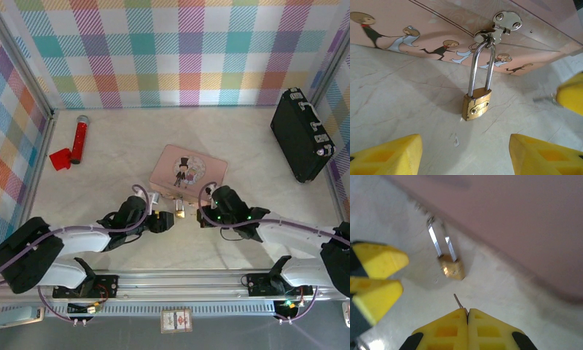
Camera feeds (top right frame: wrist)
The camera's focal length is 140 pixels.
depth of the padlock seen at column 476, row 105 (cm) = 13
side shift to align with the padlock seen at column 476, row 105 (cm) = right by 1
